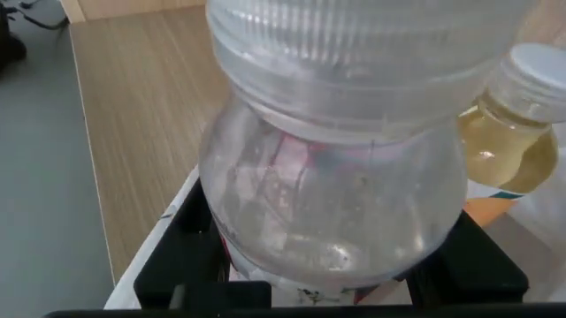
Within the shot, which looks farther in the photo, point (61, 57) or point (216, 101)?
point (61, 57)

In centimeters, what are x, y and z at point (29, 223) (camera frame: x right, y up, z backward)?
(-76.2, -20.4, -85.7)

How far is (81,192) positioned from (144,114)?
33.25 inches

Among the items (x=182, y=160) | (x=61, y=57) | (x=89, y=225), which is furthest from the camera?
(x=61, y=57)

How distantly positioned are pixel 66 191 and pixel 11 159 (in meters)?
0.274

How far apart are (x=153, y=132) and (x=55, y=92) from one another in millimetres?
1293

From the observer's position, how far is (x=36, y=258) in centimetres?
79.5

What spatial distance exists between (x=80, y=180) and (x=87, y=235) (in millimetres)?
214

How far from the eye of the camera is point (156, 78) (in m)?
0.318

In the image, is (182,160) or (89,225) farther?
(89,225)

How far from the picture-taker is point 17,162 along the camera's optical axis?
3.242ft

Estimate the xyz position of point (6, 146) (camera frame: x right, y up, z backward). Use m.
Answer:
(-0.998, 0.038, -1.031)

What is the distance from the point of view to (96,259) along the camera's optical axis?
80.4 cm

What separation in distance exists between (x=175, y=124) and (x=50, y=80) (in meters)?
1.380

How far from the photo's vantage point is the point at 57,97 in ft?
3.920

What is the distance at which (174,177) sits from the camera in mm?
240

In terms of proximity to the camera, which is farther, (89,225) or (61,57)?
(61,57)

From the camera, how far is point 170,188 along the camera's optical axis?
0.234m

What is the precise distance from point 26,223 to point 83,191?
6.67 inches

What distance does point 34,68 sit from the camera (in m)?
1.306

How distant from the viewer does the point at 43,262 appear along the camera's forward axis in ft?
2.591

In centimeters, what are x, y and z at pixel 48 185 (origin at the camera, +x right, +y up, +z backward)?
(-77.1, -9.9, -93.9)

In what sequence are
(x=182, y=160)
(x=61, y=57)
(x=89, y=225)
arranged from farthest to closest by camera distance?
(x=61, y=57), (x=89, y=225), (x=182, y=160)
